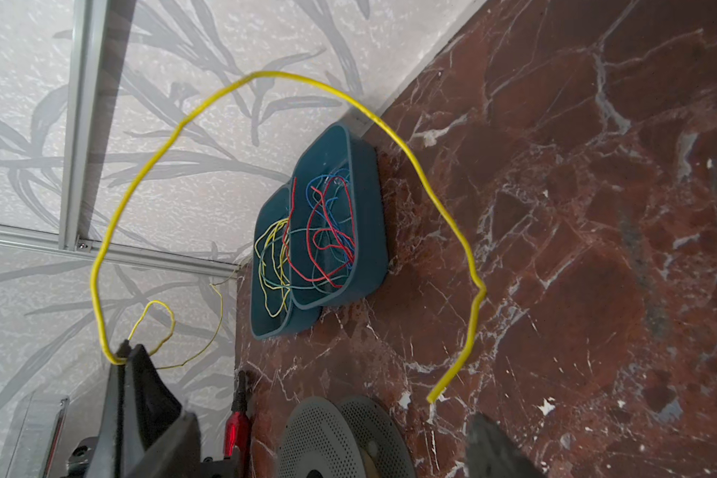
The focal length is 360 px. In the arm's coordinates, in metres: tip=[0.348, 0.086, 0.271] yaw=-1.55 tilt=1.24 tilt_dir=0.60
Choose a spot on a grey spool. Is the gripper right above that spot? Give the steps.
Grey spool: pixel (371, 426)
Going straight down, the gripper lands at: (683, 413)
Gap right in the picture ≈ -0.299 m
Gap up in the picture ≈ -0.015 m
Picture right, in the arm's axes = (cos(yaw), sin(yaw)) = (cos(-1.55), sin(-1.55)) = (0.021, -1.000)
Picture up, in the arm's axes = (-sin(yaw), cos(yaw)) = (1.000, 0.021)
Move = gap right · picture right + gap up · picture up = -0.299 · (0.021, -1.000) + (-0.015) · (1.000, 0.021) = (-0.021, 0.299) m
Target = tip + move = (0.348, 0.086) + (-0.021, 0.299) = (0.327, 0.385) m
Length of the move = √((-0.021)² + 0.299²) = 0.300 m
Lined up (within 0.02 m)? 0.300 ≥ 0.02, so no
